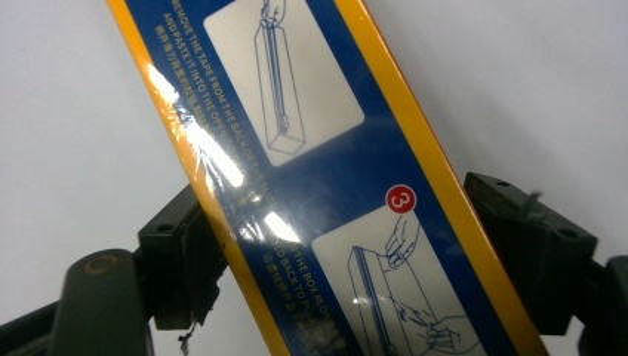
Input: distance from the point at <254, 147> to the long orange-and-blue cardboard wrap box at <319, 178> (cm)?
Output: 1.7 centimetres
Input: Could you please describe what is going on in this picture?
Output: A long blue box with orange edges lies diagonally across the view, with black gripper parts on either side of it. Its face carries printed instructions and line drawings of hands handling a box. The background is a plain, pale surface.
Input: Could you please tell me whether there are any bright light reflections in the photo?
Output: Yes, there are.
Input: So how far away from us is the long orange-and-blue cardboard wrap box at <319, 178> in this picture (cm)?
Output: 7.3 centimetres
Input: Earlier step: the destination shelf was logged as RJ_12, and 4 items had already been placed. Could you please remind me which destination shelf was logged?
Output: The destination shelf was logged as RJ_12.
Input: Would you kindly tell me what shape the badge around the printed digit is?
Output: The badge is round.
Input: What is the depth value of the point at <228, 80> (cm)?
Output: 7.5 centimetres
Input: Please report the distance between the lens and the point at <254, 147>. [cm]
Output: 7.5 centimetres
